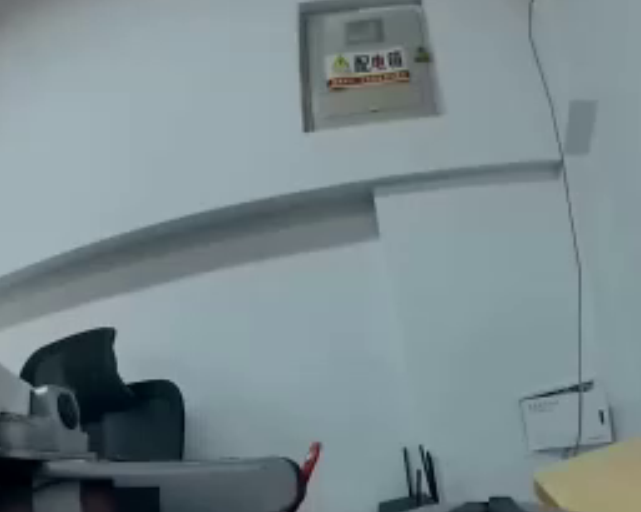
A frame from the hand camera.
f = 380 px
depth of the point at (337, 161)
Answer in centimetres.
123.0 centimetres

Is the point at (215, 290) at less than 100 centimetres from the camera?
no

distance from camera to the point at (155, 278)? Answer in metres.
1.448 metres

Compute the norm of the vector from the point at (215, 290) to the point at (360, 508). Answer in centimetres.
89.1 centimetres

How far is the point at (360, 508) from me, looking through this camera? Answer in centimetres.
116.2 centimetres

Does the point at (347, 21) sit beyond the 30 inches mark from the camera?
yes

